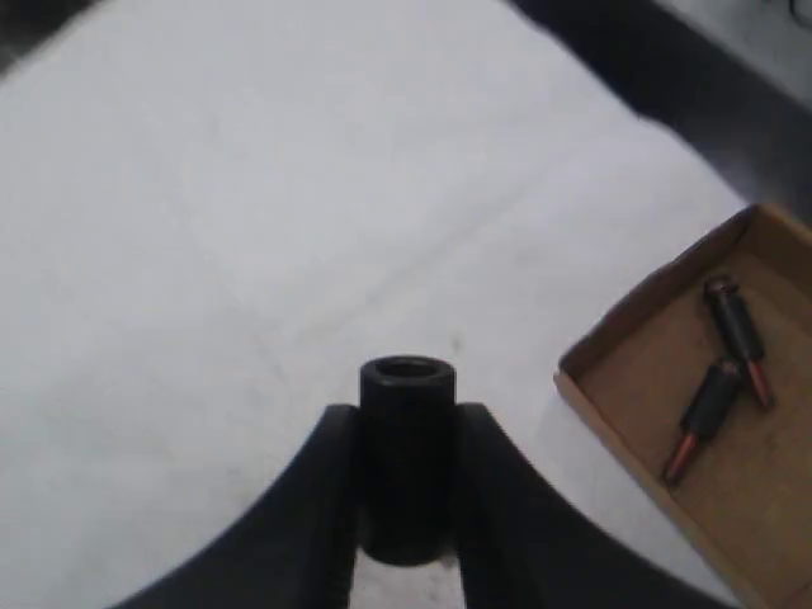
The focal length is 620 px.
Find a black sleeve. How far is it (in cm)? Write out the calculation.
Pixel: (406, 444)
Edge pixels: (407, 355), (407, 565)
Span in the image = 565 − 355 = 210 px
Real span ≈ 3.7 cm
Distance from the camera = focal length × real span ÷ span in the image = 620 × 3.7 ÷ 210 = 10.9 cm
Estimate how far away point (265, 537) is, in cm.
7.3
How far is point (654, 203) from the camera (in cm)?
39.6
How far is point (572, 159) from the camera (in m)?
0.419
